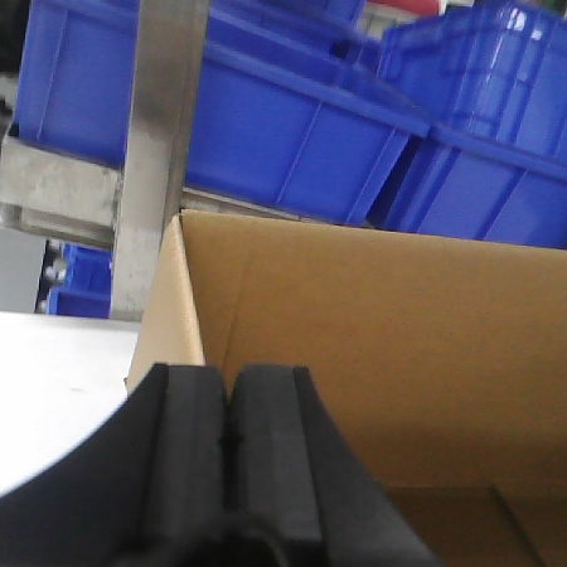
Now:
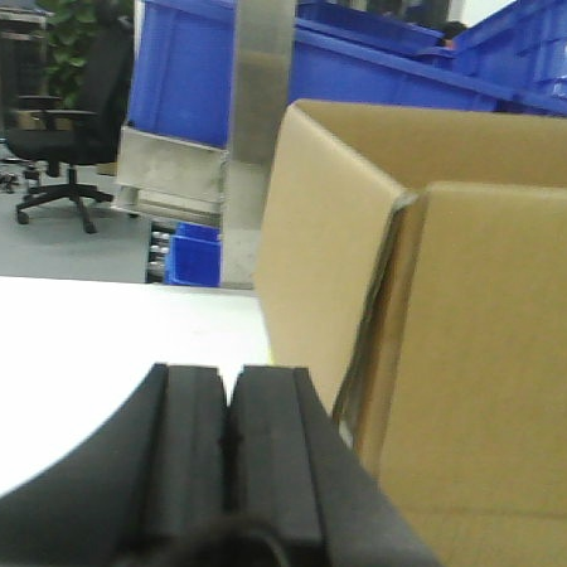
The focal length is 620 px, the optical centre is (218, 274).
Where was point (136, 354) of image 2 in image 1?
[6, 420]
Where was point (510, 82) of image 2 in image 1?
[430, 102]
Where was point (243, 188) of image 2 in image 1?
[138, 223]
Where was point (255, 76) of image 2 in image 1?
[153, 110]
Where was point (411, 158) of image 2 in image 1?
[307, 269]
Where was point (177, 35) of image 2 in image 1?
[68, 38]
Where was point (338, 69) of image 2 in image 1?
[250, 94]
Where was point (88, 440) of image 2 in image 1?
on the gripper
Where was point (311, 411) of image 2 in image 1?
on the gripper
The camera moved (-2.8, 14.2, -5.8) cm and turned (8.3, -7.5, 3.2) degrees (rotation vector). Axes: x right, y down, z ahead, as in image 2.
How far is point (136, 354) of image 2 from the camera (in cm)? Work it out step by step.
Match in image 1: (6, 420)
Lens distortion: small
Corrected for the turn = (6, 420) rotated by (-8.3, 7.5, -3.2) degrees = (97, 522)
Parallax in y = 522 − 354 = 168 px
Pixels from centre = 522 − 274 = 248 px
Depth = (focal length × move down − pixels from centre × move ahead) / parallax = (620 × 14.2 − 248 × (-5.8)) / 168 = (8804 − (-1438.4)) / 168 = 10242.4 / 168 = 61.0 cm
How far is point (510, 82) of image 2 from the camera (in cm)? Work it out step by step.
Match in image 1: (430, 102)
Lens distortion: small
Corrected for the turn = (430, 102) rotated by (-8.3, 7.5, -3.2) degrees = (509, 175)
Parallax in y = 175 − 82 = 93 px
Pixels from centre = 175 − 274 = -99 px
Depth = (focal length × move down − pixels from centre × move ahead) / parallax = (620 × 14.2 − (-99) × (-5.8)) / 93 = (8804 − 574.2) / 93 = 8229.8 / 93 = 88.5 cm
